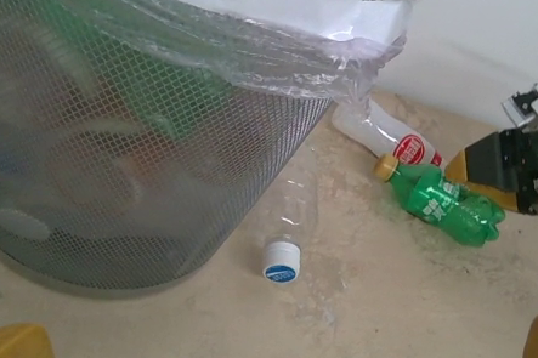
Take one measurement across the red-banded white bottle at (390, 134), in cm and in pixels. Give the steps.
Actual span ≈ 5.3 cm
Edges: (376, 156), (400, 121)
Span in pixels = sqrt((400 - 376)^2 + (156 - 121)^2) = 42 px
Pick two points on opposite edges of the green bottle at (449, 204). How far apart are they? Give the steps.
Actual span ≈ 17.1 cm
Edges: (377, 162), (498, 234)
Span in pixels = sqrt((498 - 377)^2 + (234 - 162)^2) = 141 px
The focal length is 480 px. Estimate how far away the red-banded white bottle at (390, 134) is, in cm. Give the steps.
Distance from the camera = focal length * actual span / span in pixels = 480 * 5.3 / 42 = 60.6 cm
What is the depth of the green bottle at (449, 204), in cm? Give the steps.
Distance from the camera = focal length * actual span / span in pixels = 480 * 17.1 / 141 = 58.2 cm
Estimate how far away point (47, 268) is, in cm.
30.9
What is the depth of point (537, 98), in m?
0.51
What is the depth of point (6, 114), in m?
0.23
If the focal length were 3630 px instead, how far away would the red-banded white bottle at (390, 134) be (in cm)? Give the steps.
Distance from the camera = focal length * actual span / span in pixels = 3630 * 5.3 / 42 = 458.1 cm
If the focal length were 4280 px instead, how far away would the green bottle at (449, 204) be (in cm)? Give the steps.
Distance from the camera = focal length * actual span / span in pixels = 4280 * 17.1 / 141 = 519.1 cm
